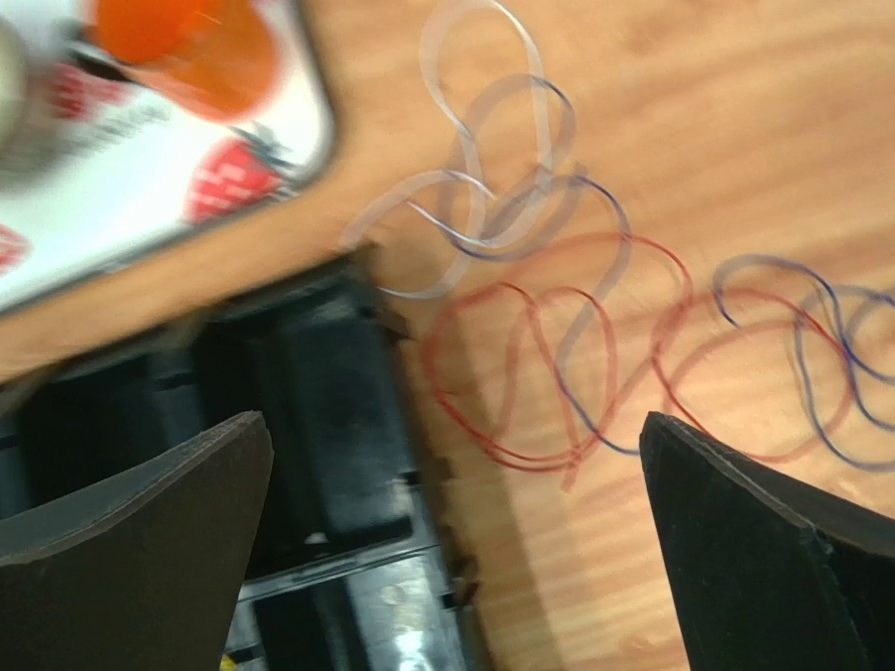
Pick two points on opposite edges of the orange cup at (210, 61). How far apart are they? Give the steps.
True size: about 10.3 cm
Edge pixels: (118, 61), (279, 61)
Apparent size = 279 - 118 = 161 px
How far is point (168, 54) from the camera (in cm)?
35.3
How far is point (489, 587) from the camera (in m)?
0.392
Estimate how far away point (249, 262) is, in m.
0.434
